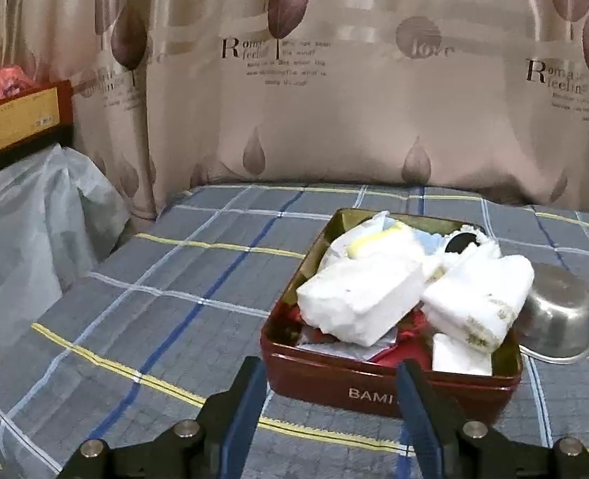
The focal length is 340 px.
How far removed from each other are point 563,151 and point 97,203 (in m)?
1.04

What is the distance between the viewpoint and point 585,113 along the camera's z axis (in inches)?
14.45

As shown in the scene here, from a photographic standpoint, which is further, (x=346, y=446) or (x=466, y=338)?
(x=466, y=338)

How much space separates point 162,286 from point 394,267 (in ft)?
0.85

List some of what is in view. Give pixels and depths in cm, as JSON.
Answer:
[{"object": "checked bedcover", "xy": [173, 313], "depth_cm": 31.3}]

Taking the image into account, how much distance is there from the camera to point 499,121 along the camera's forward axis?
460 millimetres

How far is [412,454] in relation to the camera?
0.544 feet

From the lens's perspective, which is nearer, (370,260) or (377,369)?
(377,369)

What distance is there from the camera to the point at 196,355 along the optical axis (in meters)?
0.26

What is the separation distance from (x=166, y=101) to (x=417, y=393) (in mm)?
623

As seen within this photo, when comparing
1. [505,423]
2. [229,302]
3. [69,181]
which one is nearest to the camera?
[505,423]

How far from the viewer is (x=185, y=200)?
23.80 inches

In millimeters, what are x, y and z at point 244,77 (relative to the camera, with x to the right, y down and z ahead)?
(-96, -295, 555)

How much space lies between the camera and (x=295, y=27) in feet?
1.46

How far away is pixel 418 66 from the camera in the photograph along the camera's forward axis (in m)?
0.46

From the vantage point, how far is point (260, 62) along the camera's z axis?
0.52 m

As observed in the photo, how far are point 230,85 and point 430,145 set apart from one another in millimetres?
377

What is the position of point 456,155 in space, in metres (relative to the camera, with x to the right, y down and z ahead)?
(0.269, -0.150, 0.509)
